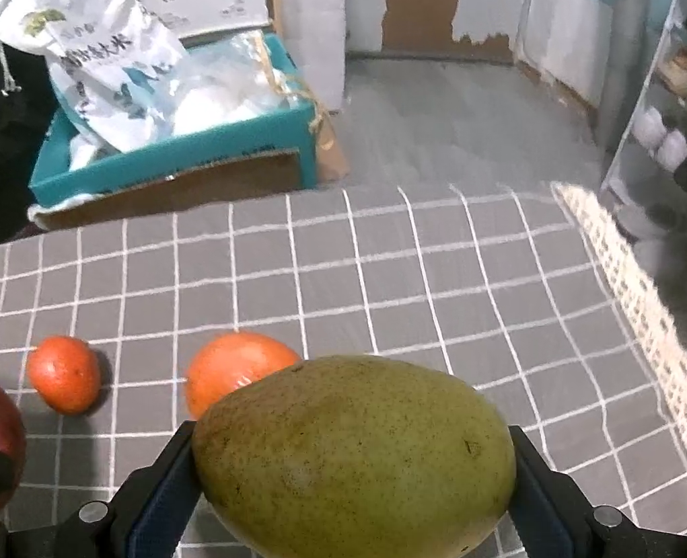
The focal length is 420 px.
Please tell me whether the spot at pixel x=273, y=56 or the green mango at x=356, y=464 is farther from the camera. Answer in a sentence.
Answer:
Of the spot at pixel x=273, y=56 and the green mango at x=356, y=464, the camera is farther from the spot at pixel x=273, y=56.
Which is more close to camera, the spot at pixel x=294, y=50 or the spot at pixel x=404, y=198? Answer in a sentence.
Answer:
Looking at the spot at pixel x=294, y=50 and the spot at pixel x=404, y=198, the camera sits closer to the spot at pixel x=404, y=198.
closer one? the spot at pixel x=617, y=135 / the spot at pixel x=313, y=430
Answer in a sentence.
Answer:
Between the spot at pixel x=313, y=430 and the spot at pixel x=617, y=135, the nearer to the camera turns out to be the spot at pixel x=313, y=430.
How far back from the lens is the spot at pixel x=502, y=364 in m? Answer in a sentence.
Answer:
The z-distance from the camera to the spot at pixel x=502, y=364 is 0.23 m.
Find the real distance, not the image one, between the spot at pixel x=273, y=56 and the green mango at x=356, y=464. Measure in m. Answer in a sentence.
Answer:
distance from the spot at pixel x=273, y=56 to the green mango at x=356, y=464 is roughly 0.62 m
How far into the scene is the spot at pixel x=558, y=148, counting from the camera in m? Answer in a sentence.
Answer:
From where the picture was taken, the spot at pixel x=558, y=148 is about 1.09 m away.
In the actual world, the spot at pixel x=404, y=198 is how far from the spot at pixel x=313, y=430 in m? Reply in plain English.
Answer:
Straight-line distance, the spot at pixel x=404, y=198 to the spot at pixel x=313, y=430: 0.23 m.
